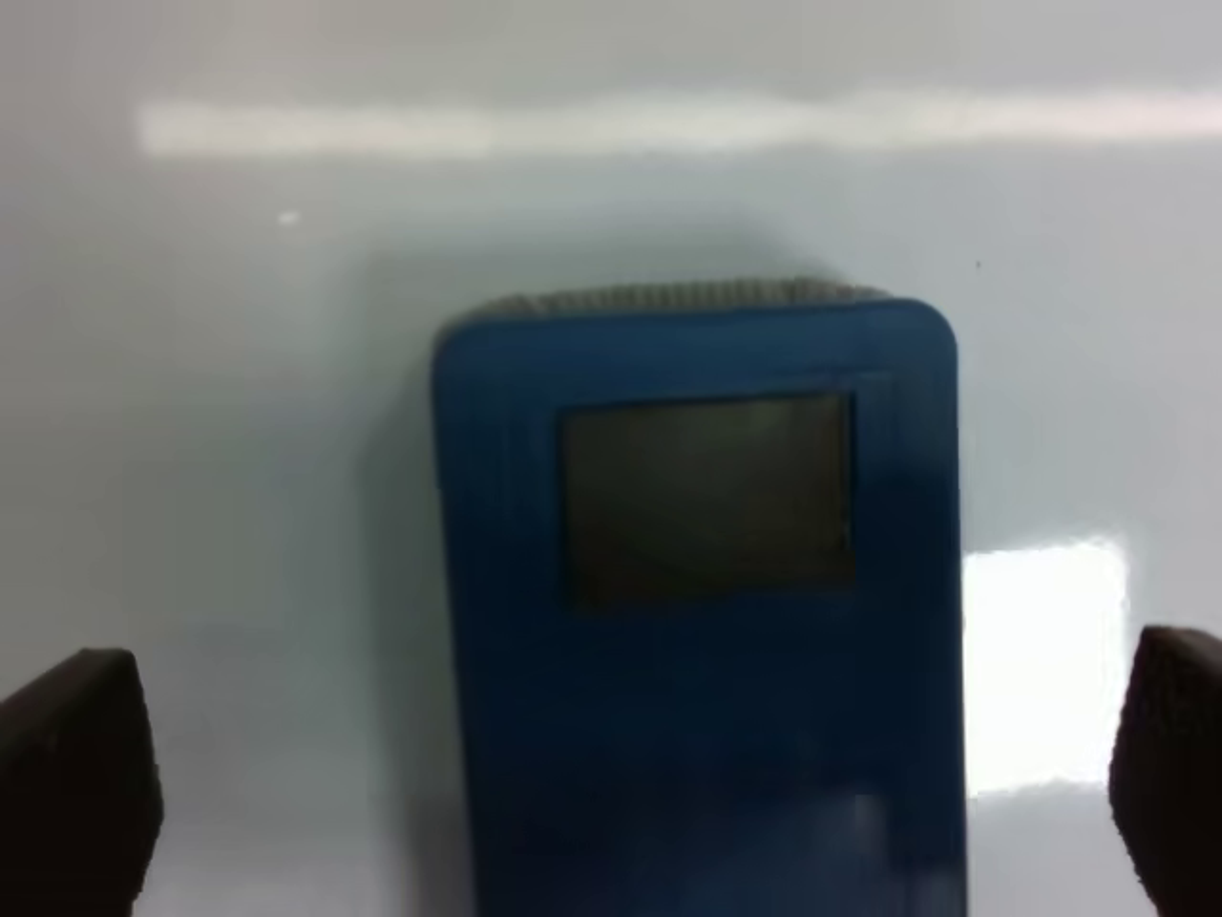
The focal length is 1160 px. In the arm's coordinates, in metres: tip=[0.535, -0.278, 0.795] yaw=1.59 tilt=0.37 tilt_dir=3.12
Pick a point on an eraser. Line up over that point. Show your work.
Eraser: pixel (697, 612)
Where the gripper would land: (637, 744)
Error right in the picture ≈ 0.006 m
Error up in the picture ≈ 0.014 m
Picture right, in the arm's axes = (cos(yaw), sin(yaw)) = (cos(1.59), sin(1.59)) = (-0.019, 1.000)
Picture up, in the arm's axes = (-sin(yaw), cos(yaw)) = (-1.000, -0.019)
Move = error right * picture right + error up * picture up = 0.006 * (-0.019, 1.000) + 0.014 * (-1.000, -0.019) = (-0.014, 0.006) m
New position = tip + move = (0.535, -0.278) + (-0.014, 0.006) = (0.521, -0.272) m
Length of the move = sqrt((-0.014)^2 + 0.006^2) = 0.015 m
Lined up to begin with (within 0.02 m)? 0.015 < 0.02, so yes
